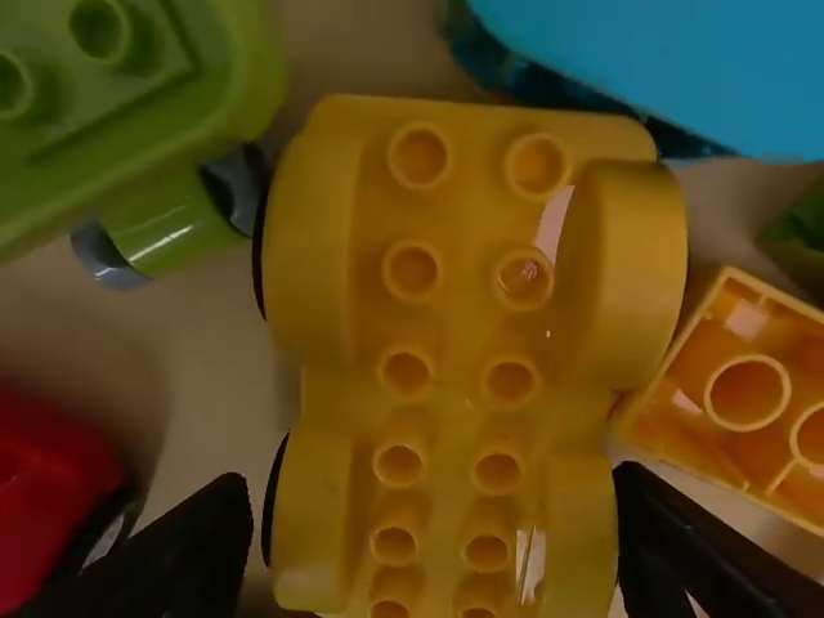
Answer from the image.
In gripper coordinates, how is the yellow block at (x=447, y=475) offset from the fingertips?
right 0.3 centimeters, then up 1.4 centimeters, then back 1.0 centimeters
